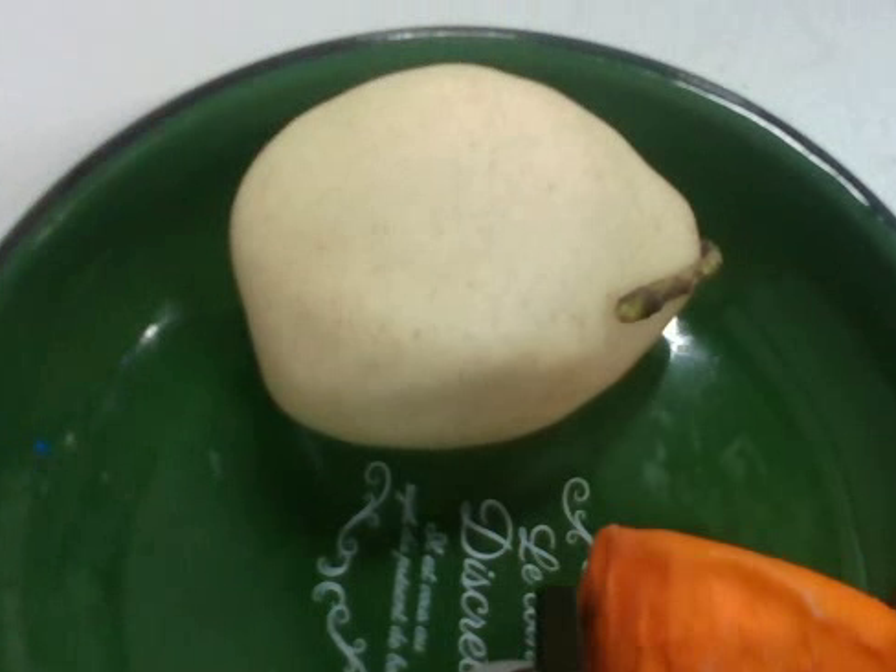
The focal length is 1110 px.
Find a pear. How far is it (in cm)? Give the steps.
Position in the image: (448, 257)
Endpoints: (290, 414), (590, 114)
Apparent span = √((590 − 290)² + (414 − 114)²) = 424 px
True span ≈ 8.3 cm
Depth = focal length × true span / apparent span = 1110 × 8.3 / 424 = 21.7 cm
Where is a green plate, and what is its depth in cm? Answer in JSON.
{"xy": [107, 608], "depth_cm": 24.0}
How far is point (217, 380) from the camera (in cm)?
25.5
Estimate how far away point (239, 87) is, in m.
0.24
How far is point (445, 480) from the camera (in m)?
0.25
